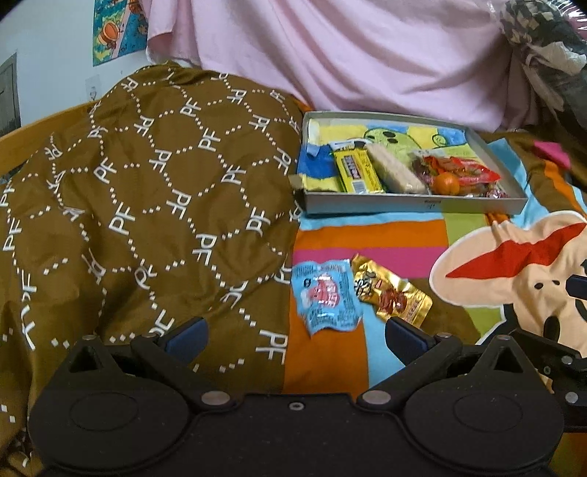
> What's the blue packet at [327, 302]'s width in inches?
Approx. 2.3 in.
> what depth is the blue packet at [327, 302] at
Answer in inches.
Approx. 10.2 in.
